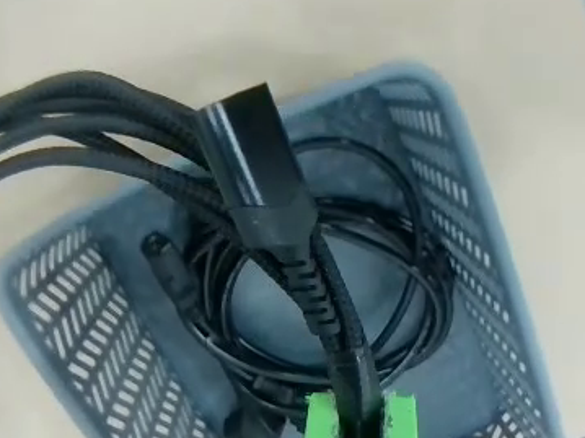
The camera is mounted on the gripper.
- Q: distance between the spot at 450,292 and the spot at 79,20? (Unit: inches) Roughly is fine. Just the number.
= 12
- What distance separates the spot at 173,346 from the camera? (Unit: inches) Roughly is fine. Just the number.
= 15
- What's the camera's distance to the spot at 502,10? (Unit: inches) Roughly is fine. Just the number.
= 13
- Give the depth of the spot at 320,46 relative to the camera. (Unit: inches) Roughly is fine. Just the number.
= 14
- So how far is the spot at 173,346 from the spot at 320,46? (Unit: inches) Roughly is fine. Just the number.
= 8
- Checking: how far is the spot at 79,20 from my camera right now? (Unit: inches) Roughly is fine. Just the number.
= 13
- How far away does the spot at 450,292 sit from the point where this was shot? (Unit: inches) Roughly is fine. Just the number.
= 15
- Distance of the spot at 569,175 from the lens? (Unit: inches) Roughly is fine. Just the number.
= 15
